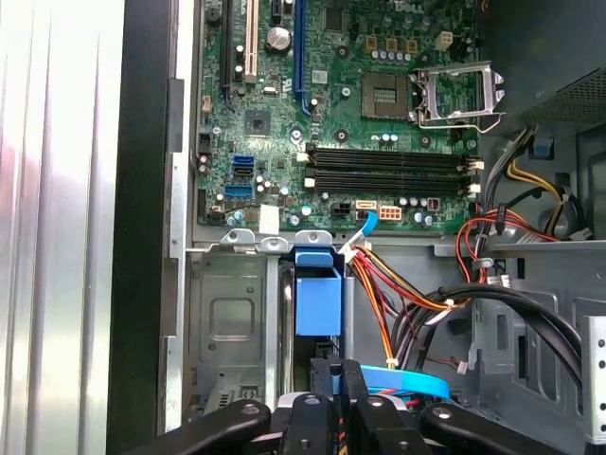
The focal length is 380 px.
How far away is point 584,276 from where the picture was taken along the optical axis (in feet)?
0.743

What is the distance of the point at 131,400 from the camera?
0.484 feet

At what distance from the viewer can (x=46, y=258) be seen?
1.027 ft

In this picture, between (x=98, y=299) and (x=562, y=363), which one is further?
(x=98, y=299)

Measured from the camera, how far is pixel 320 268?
0.587 ft

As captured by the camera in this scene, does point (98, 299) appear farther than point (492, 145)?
No

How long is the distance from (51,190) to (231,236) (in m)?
0.235

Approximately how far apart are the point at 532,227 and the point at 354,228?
0.469 feet

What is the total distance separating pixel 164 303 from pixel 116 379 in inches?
1.34

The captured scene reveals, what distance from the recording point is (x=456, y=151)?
0.342 metres

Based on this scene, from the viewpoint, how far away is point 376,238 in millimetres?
338

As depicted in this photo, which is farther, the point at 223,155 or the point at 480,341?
the point at 223,155

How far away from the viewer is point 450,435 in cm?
10.4

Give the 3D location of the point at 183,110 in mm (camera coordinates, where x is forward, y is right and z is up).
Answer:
(163, -52, 53)

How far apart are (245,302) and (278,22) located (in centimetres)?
24.8

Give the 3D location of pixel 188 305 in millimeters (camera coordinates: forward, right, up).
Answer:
(319, -97, -63)

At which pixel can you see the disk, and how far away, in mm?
[317, 301], 175 mm

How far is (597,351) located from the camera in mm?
184
